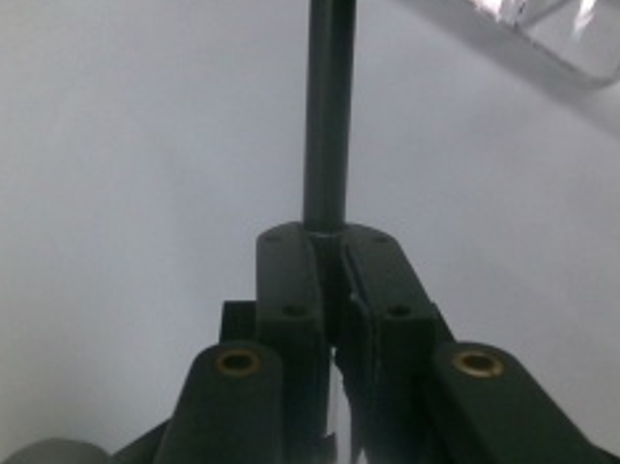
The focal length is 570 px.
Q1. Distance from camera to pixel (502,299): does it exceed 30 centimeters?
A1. no

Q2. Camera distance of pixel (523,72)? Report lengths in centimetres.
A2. 23.1 centimeters.

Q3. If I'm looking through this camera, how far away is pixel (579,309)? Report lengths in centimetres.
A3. Roughly 17.9 centimeters.

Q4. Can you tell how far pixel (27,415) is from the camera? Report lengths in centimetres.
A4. 17.0 centimeters or so.

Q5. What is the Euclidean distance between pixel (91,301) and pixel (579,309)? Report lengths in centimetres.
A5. Close to 15.6 centimeters.

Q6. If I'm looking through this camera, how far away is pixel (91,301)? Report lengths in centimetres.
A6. The camera is 19.0 centimeters from pixel (91,301).

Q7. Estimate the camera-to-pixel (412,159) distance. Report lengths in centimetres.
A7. Around 21.3 centimeters.

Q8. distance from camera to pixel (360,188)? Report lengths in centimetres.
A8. Roughly 20.7 centimeters.

